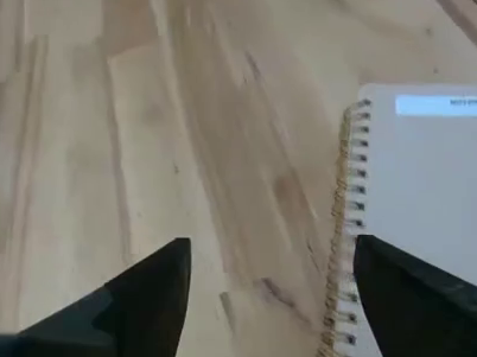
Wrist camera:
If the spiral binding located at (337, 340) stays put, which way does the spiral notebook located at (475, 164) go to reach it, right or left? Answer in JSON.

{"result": "left"}

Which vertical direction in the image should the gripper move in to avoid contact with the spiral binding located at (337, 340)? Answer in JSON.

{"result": "up"}

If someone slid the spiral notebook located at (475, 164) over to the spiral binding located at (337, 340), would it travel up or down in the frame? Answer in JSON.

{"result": "down"}

